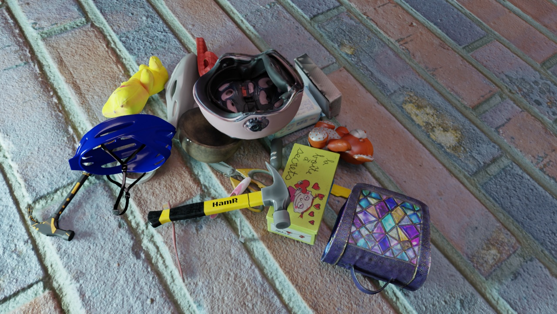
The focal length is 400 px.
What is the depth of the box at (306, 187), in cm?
94.8
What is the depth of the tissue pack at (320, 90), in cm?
113.5
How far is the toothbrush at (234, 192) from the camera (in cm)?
94.8
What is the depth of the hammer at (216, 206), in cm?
89.0
